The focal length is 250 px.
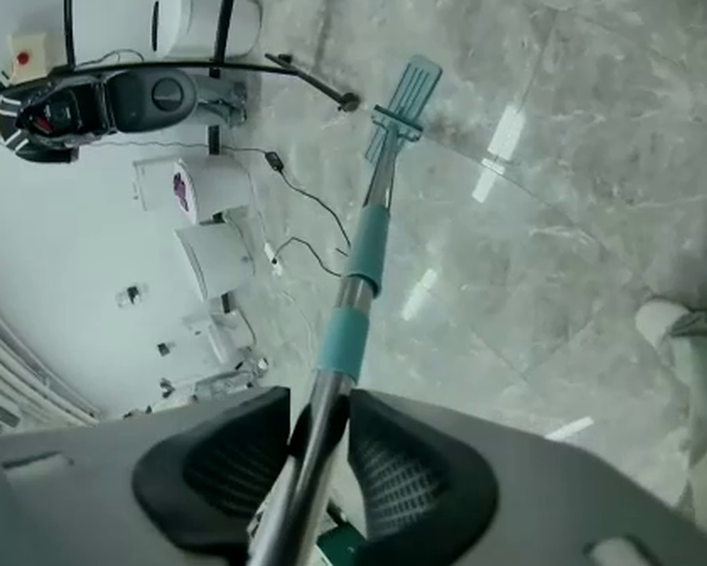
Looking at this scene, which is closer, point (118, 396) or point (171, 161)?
point (171, 161)

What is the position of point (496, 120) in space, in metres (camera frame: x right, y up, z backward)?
(0.339, 0.361, -0.488)

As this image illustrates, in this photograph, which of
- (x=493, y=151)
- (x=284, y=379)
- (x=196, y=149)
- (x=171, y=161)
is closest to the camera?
(x=493, y=151)

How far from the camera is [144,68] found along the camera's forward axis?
42.0 centimetres

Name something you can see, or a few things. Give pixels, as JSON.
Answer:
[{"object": "metal shaft", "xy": [297, 506]}]

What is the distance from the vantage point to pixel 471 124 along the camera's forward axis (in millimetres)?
531

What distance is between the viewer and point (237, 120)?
4.178 feet

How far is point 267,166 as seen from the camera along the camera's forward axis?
127.5 centimetres

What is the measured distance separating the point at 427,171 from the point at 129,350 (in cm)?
356.6

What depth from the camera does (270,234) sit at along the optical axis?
4.981 ft

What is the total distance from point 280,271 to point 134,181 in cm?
116.3

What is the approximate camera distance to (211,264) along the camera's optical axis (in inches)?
67.25

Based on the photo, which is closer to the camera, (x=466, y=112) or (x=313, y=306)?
(x=466, y=112)

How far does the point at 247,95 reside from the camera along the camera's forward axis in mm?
1190

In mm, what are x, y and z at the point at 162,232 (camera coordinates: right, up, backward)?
(-1722, 444, -1898)

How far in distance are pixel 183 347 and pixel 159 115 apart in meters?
3.011

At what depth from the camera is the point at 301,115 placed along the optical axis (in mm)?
943

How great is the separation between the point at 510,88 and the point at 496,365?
0.716 metres
